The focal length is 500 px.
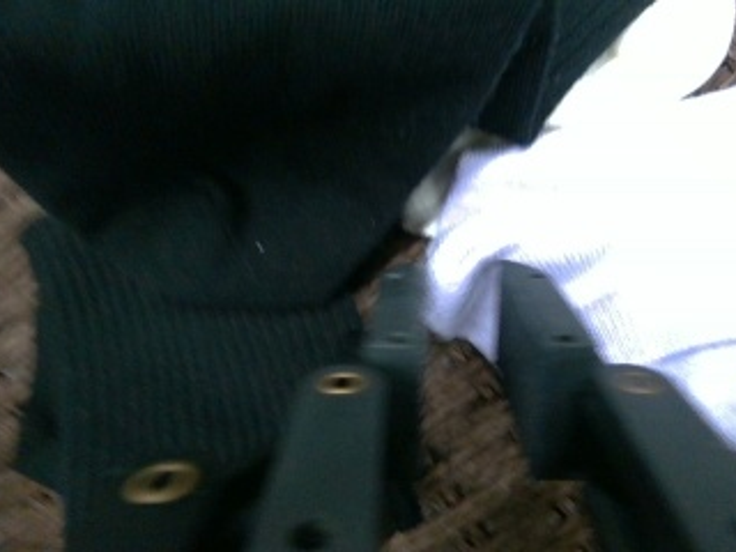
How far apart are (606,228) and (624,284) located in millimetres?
11

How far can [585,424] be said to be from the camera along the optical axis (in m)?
0.070

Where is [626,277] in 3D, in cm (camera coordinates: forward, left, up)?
(8.8, -4.7, 0.0)

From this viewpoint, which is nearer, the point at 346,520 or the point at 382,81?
the point at 346,520

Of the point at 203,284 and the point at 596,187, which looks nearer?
the point at 596,187

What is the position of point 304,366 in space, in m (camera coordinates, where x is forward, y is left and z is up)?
(0.104, 0.013, -0.019)

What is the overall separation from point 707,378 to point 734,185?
3.5 centimetres

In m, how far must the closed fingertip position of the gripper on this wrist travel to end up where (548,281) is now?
0.031

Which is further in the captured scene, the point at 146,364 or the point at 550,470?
the point at 146,364

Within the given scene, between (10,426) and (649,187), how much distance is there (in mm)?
164

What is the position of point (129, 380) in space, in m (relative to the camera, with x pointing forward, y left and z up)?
(0.122, 0.056, -0.025)

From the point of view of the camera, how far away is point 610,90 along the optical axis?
93 mm

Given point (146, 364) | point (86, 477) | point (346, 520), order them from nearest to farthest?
point (346, 520)
point (86, 477)
point (146, 364)

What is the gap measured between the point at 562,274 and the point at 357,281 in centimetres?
4.8

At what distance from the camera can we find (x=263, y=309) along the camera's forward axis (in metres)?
0.121

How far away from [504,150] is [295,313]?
0.183ft

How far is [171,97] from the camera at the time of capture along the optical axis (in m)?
0.089

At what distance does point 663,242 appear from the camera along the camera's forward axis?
0.086 meters

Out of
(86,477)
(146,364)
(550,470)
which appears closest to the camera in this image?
(550,470)

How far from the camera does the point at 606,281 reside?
89 mm

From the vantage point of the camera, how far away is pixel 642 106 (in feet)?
0.294

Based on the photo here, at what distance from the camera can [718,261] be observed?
8.4cm

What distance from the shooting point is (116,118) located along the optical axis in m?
0.092

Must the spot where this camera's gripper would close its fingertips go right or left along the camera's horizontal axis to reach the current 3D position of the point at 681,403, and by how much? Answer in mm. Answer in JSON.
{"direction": "right", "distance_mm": 22}

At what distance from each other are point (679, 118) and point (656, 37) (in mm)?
28

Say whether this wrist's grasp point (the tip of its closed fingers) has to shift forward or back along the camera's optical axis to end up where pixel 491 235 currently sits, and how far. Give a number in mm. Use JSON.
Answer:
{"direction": "back", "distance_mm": 23}

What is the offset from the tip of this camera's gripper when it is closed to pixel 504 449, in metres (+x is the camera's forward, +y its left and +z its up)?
(0.005, -0.014, -0.034)
